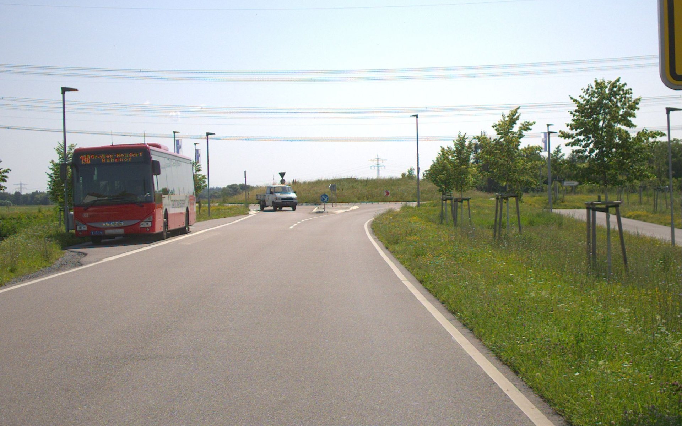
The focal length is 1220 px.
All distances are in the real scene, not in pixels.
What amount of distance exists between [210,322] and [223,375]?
400 cm

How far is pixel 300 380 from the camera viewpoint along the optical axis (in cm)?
983

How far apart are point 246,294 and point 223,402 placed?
9029mm

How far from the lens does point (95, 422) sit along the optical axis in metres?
8.00

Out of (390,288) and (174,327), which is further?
(390,288)

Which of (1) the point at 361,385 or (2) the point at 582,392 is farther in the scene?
(1) the point at 361,385

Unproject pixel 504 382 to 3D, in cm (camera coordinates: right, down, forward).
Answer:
(133, 139, 975)

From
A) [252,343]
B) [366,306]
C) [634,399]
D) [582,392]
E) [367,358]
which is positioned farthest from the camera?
[366,306]

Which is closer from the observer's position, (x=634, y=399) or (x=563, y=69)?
(x=634, y=399)

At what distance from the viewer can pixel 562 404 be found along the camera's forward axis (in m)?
8.61

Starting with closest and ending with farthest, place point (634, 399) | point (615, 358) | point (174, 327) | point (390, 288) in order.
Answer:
point (634, 399), point (615, 358), point (174, 327), point (390, 288)

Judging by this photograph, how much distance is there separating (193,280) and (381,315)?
5978mm

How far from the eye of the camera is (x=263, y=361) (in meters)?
10.9

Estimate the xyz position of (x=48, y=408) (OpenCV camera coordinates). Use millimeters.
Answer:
(-2015, 1376, 8444)

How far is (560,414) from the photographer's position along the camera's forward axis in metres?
8.33

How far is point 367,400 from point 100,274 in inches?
552

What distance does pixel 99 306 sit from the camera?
52.4 ft

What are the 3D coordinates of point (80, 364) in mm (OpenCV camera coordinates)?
(-2214, 1331, 10433)

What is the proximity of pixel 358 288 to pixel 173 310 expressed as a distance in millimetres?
4333

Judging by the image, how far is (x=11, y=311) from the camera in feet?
50.0

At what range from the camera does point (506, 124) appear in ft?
125

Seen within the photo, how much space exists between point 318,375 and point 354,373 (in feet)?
1.03

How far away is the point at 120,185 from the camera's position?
38406 mm
